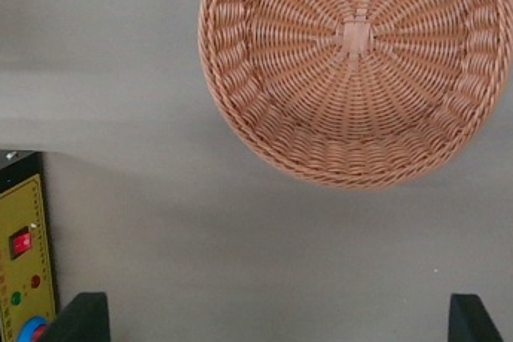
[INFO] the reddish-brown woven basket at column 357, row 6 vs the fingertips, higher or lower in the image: higher
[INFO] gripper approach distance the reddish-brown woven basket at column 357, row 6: 42.5 centimetres
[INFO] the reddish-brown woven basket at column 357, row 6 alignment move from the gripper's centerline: 4.5 centimetres to the right / 9.3 centimetres up
